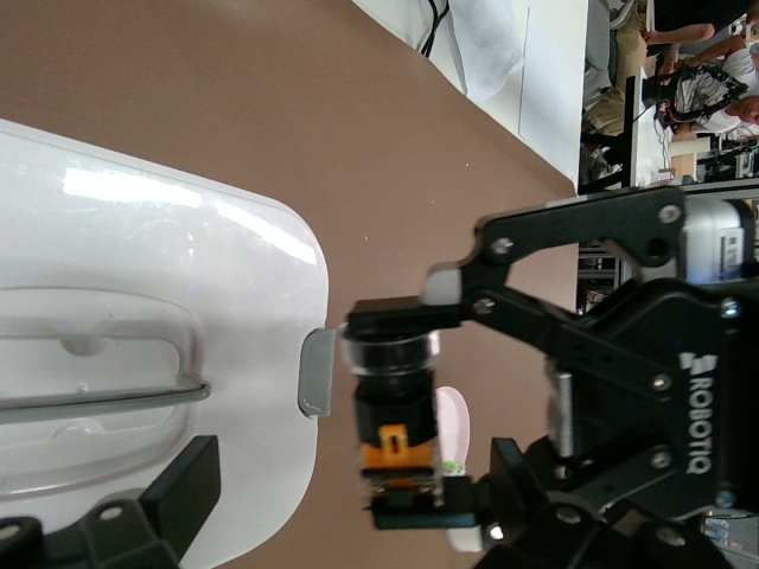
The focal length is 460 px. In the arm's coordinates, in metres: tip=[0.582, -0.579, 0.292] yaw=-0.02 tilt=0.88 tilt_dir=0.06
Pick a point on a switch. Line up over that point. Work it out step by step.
Switch: at (390, 409)
Going straight down, the gripper lands at: (354, 463)
Offset right in the image ≈ 0.003 m
Offset up in the image ≈ 0.022 m
Image right, in the arm's axes = (cos(yaw), sin(yaw)) = (cos(-0.02), sin(-0.02)) = (1.000, -0.020)
Image up, in the arm's axes = (-sin(yaw), cos(yaw)) = (0.020, 1.000)
Move = offset right * image right + offset up * image up = 0.003 * (1.000, -0.020) + 0.022 * (0.020, 1.000) = (0.003, 0.022) m
New position = tip + move = (0.582, -0.579) + (0.003, 0.022) = (0.585, -0.557) m
Distance to move = sqrt(0.003^2 + 0.022^2) = 0.022 m
Lined up before moving (within 0.02 m)? 0.022 >= 0.02, so no
